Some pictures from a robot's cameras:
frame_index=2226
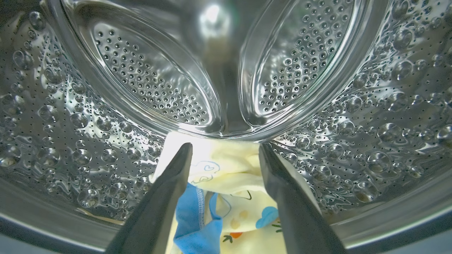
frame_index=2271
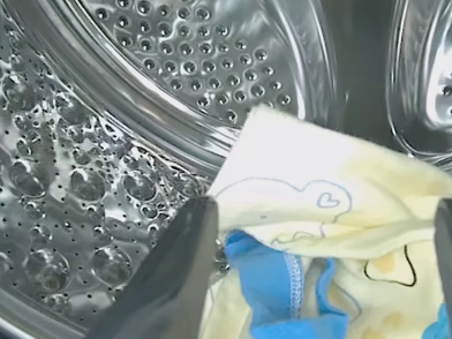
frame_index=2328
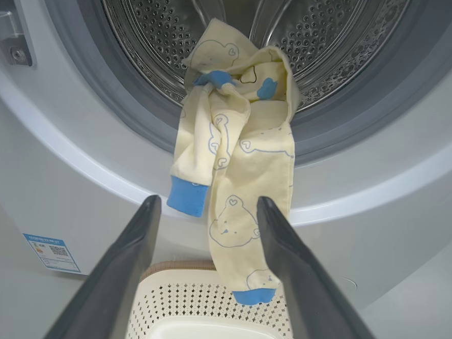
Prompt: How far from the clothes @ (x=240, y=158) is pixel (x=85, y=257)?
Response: about 31.1 centimeters

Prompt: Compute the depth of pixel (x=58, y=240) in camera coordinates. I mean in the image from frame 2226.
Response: about 13.0 centimeters

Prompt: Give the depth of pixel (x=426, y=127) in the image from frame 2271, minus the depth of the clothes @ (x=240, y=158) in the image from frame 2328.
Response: 13.3 centimeters

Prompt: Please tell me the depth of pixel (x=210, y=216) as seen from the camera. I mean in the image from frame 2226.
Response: about 14.6 centimeters

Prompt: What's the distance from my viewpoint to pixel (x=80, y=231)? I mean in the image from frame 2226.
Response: about 14.2 centimeters

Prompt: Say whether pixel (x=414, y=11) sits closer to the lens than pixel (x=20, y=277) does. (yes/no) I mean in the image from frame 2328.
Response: yes

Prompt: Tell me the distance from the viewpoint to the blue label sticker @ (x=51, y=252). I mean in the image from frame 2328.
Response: about 37.7 centimeters

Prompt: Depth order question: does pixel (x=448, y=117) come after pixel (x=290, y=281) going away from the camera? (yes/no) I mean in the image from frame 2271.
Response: yes

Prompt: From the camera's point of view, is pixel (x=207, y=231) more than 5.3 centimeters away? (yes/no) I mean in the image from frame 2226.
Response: yes

